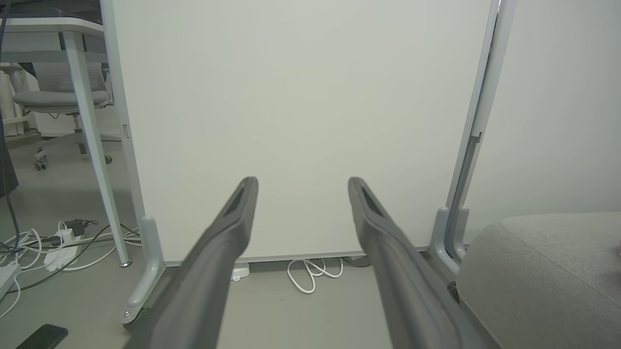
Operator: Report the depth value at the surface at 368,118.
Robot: That's 0.686 metres.
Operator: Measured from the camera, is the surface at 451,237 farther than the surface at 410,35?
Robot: Yes
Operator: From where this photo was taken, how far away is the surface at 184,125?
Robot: Somewhere near 0.627 metres.
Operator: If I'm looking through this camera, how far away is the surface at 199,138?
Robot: It's 0.643 metres away.
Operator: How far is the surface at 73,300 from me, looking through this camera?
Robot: Looks like 0.677 metres.
